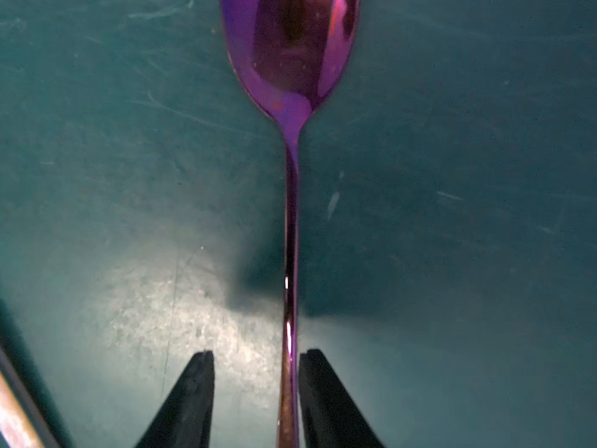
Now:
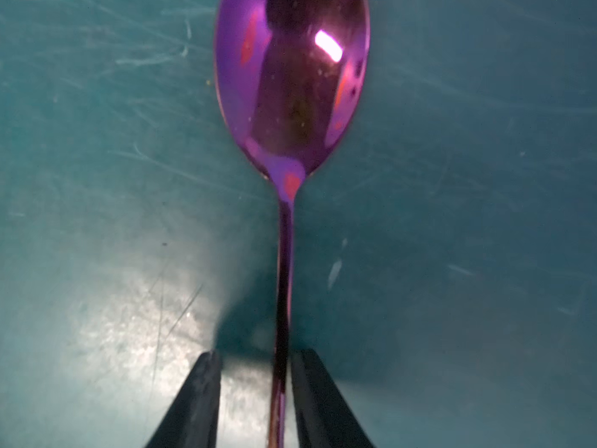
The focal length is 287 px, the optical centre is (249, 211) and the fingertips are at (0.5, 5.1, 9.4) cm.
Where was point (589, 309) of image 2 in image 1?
[569, 226]
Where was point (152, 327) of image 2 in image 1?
[170, 261]
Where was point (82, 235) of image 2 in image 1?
[105, 179]
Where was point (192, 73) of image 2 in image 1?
[198, 23]
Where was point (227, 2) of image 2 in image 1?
out of view
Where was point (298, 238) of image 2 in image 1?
[301, 173]
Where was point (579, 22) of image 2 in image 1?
out of view
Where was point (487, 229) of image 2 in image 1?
[473, 156]
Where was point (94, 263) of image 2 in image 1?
[117, 204]
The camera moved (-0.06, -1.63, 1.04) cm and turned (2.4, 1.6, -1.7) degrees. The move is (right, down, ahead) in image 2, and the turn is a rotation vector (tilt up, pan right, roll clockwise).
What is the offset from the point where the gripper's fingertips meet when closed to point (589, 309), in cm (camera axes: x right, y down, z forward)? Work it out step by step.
In image 1: (569, 226)
Lens distortion: small, but non-square pixels can throw off triangulation
Depth by eye ≈ 9.1 cm
Right of the camera ≈ 10.7 cm
Down from the camera ≈ 2.9 cm
Offset = (right, down, depth) - fingertips = (10.7, 2.9, 9.1) - (0.5, 5.1, 9.4) = (10.2, -2.2, -0.3) cm
Between the fingers? no
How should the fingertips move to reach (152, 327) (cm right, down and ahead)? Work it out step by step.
In image 1: (170, 261)
Lens distortion: small
Corrected for the turn = (170, 261) rotated by (-2.4, -1.6, 1.7) degrees = (159, 271)
Parallax in y = 271 - 327 = -56 px
Pixels from centre = 271 - 211 = 60 px
Depth = (focal length · move down - pixels from centre · move ahead) / parallax = (287 · (-1.63) - 60 · 1.04) / (-56) = (-467.81 - 62.4) / (-56) = -530.21 / (-56) = 9.5 cm
Right of the camera ≈ -3.2 cm
Down from the camera ≈ 3.6 cm
Offset = (right, down, depth) - fingertips = (-3.2, 3.6, 9.5) - (0.5, 5.1, 9.4) = (-3.7, -1.5, 0.1) cm
Between the fingers? maybe
